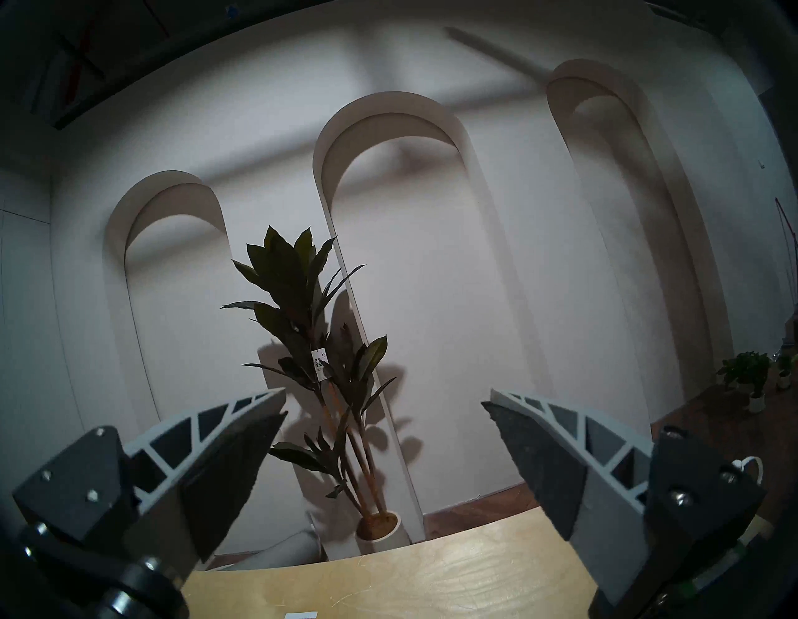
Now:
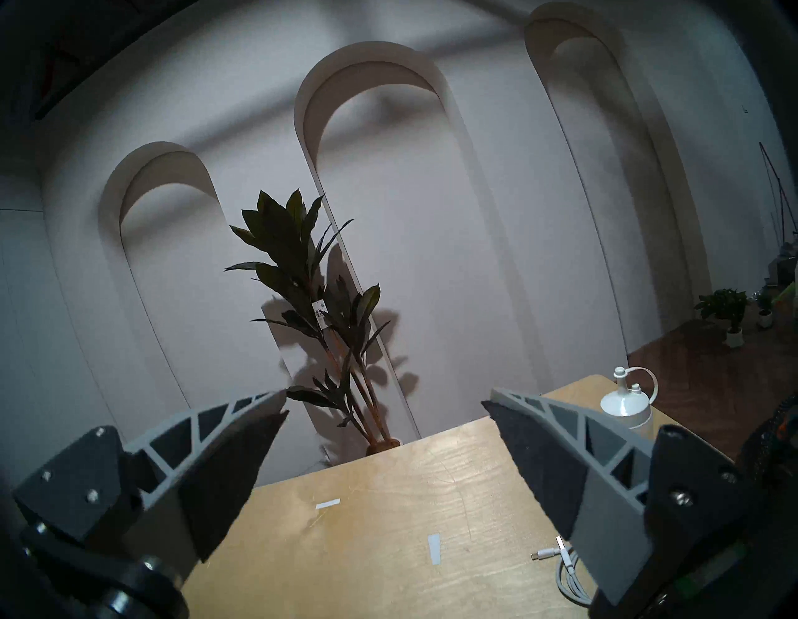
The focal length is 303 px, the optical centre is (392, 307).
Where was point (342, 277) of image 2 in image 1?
[347, 326]
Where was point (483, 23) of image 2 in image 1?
[507, 79]
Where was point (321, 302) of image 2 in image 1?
[321, 351]
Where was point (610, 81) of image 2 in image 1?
[630, 141]
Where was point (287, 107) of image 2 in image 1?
[307, 149]
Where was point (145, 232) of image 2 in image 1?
[149, 261]
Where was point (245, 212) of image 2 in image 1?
[250, 248]
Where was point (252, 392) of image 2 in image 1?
hidden
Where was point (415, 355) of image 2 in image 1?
[420, 417]
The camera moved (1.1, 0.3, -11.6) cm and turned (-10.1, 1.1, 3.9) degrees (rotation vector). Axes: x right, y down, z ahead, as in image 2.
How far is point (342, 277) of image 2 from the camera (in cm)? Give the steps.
Match in image 1: (347, 326)
Lens distortion: small
With the camera's turn undone = (347, 326) rotated by (10.1, -1.1, -3.9) degrees = (340, 276)
Shift in x = 340 − 342 = -2 px, too small to triangulate
Estimated depth ≈ 149.8 cm
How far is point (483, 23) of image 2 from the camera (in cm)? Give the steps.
Match in image 1: (507, 79)
Lens distortion: too large to triangulate
Estimated depth ≈ 135.9 cm
